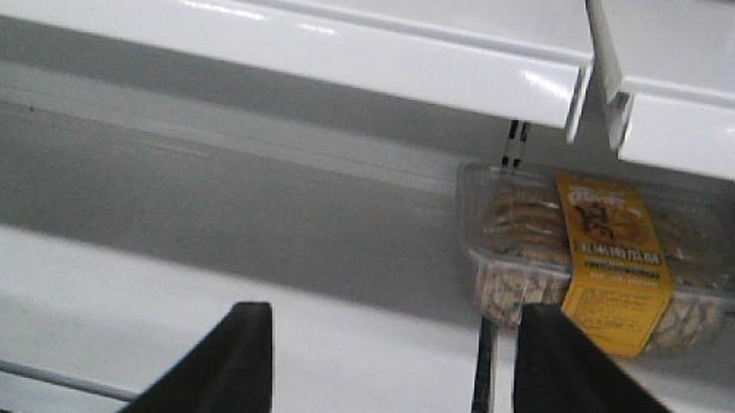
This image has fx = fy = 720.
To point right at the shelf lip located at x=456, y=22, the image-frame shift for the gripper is up.
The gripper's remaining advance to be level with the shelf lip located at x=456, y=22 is 238 millimeters.
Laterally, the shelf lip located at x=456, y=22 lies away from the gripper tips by 28 millimeters right.
